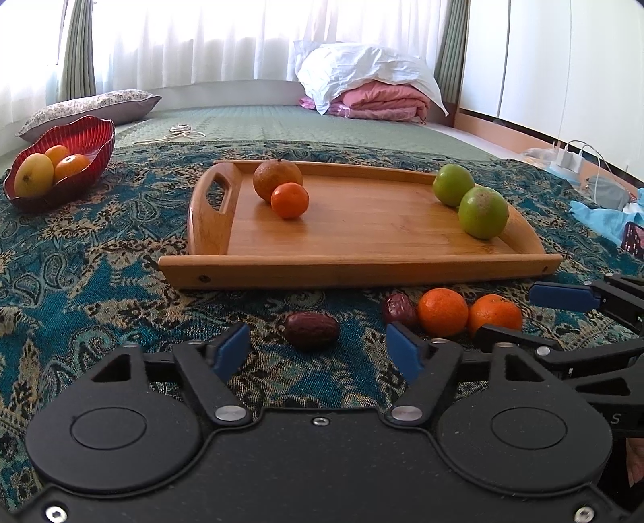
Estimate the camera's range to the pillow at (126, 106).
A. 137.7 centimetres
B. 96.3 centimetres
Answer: B.
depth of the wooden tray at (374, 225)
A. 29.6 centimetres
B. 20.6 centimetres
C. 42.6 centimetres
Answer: A.
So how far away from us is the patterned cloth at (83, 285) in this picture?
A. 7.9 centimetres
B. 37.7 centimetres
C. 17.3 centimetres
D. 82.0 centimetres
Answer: C.
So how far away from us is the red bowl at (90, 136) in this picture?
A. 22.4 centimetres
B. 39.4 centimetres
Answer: B.
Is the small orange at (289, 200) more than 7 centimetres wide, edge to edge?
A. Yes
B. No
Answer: B.
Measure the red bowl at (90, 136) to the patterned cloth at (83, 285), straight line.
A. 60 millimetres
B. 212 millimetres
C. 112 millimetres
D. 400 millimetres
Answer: D.
